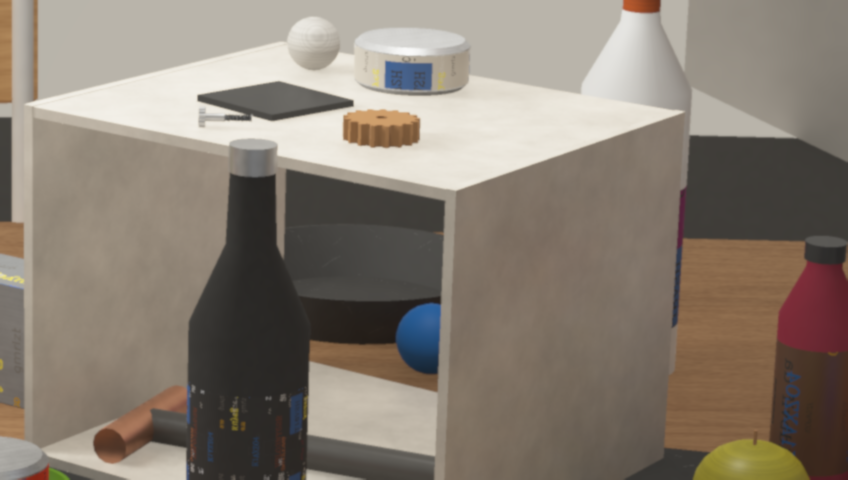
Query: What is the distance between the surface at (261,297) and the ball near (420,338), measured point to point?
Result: 1.7ft
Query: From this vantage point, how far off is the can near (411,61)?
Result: 6.7ft
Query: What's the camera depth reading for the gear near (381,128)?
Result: 6.2ft
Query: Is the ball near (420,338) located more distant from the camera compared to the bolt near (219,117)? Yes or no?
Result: Yes
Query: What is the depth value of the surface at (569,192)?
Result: 6.3ft
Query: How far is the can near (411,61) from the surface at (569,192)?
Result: 0.6ft
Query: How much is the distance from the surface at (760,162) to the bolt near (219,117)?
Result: 14.9ft
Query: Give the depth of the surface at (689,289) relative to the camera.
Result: 8.4ft
